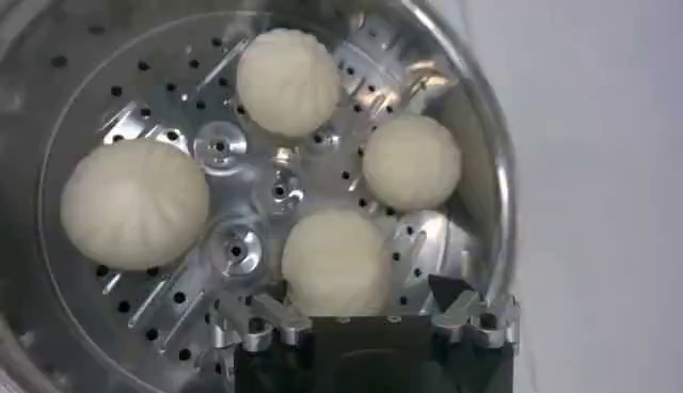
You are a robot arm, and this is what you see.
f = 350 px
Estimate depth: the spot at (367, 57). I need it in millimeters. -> 279 millimeters
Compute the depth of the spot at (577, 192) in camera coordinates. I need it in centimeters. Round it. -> 40 centimeters
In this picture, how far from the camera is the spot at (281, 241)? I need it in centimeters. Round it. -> 24 centimeters
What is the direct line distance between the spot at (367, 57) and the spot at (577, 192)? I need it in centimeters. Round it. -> 30 centimeters
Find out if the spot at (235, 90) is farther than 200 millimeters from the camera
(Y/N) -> Y
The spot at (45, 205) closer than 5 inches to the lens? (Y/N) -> N
